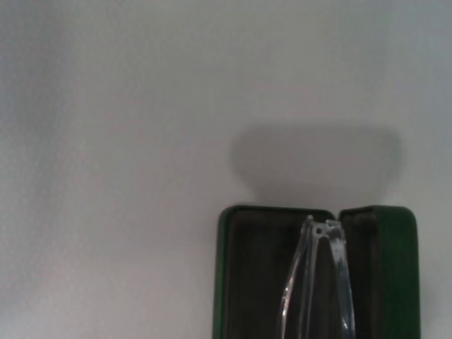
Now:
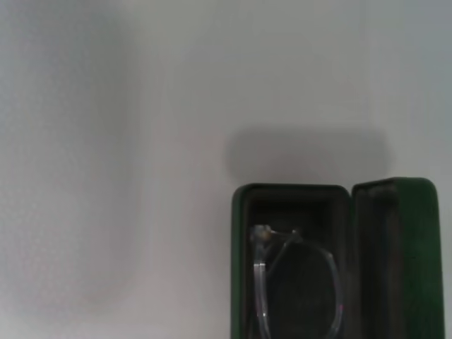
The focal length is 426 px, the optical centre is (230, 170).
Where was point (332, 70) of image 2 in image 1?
[285, 68]
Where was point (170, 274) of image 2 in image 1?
[88, 283]
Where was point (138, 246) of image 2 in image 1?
[53, 251]
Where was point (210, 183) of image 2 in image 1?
[141, 185]
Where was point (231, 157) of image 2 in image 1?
[166, 158]
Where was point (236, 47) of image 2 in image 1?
[179, 39]
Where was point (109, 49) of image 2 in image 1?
[33, 34]
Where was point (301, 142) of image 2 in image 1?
[245, 144]
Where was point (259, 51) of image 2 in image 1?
[205, 45]
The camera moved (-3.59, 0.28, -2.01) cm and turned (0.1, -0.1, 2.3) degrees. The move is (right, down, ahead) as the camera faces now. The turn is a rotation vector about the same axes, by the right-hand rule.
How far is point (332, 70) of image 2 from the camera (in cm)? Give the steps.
Match in image 1: (285, 68)
Lens distortion: small
Corrected for the turn = (285, 68) rotated by (-0.1, 0.1, -2.3) degrees = (282, 67)
Parallax in x = 282 − 332 = -50 px
Pixels from centre = 282 − 230 = 52 px
Depth = (focal length × move right − pixels from centre × move ahead) / parallax = (426 × (-3.59) − 52 × (-2.01)) / (-50) = (-1529.34 − (-104.52)) / (-50) = -1424.82 / (-50) = 28.5 cm
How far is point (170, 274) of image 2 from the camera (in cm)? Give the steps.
Match in image 1: (88, 283)
Lens distortion: small
Corrected for the turn = (88, 283) rotated by (-0.1, 0.1, -2.3) degrees = (93, 289)
Parallax in x = 93 − 170 = -77 px
Pixels from centre = 93 − 230 = -137 px
Depth = (focal length × move right − pixels from centre × move ahead) / parallax = (426 × (-3.59) − (-137) × (-2.01)) / (-77) = (-1529.34 − 275.37) / (-77) = -1804.71 / (-77) = 23.4 cm
